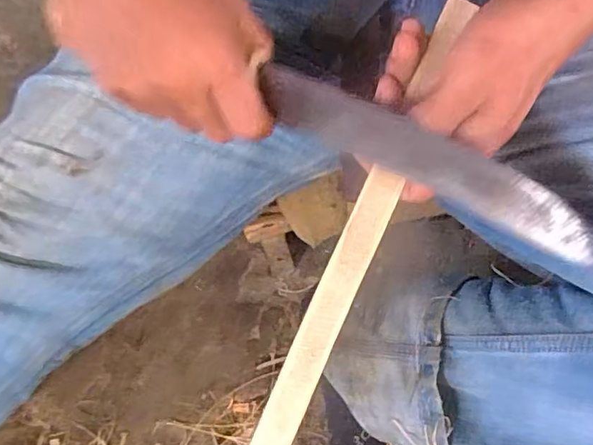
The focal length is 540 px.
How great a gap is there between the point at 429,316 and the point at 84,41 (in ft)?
0.85

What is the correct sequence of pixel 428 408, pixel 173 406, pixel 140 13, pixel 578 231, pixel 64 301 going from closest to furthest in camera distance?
pixel 578 231, pixel 140 13, pixel 428 408, pixel 64 301, pixel 173 406

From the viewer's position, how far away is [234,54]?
0.970 feet

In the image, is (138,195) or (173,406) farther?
(173,406)

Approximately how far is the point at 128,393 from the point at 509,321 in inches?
15.53

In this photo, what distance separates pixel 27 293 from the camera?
0.45 m

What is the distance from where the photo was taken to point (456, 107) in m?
0.27

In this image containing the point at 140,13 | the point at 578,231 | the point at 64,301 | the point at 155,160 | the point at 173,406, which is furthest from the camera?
the point at 173,406

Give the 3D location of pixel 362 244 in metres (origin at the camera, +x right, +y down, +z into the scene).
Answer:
(0.038, 0.013, 0.303)

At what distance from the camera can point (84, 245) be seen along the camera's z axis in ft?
1.40

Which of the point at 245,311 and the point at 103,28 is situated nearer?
the point at 103,28

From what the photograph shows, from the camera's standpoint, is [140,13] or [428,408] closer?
[140,13]

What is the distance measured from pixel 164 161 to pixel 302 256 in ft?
0.74

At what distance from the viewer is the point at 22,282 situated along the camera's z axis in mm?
438

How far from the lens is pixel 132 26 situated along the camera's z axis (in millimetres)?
290

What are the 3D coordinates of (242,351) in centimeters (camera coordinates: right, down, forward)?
(-5.3, 13.3, 55.5)

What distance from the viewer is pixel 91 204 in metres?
0.41

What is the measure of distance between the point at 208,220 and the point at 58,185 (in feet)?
0.34

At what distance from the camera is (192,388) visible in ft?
1.79

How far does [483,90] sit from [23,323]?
384 mm

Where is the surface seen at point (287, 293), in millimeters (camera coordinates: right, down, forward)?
(-7, 77, 571)

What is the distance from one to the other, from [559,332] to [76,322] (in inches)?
14.59

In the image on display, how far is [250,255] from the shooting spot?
1.954 ft
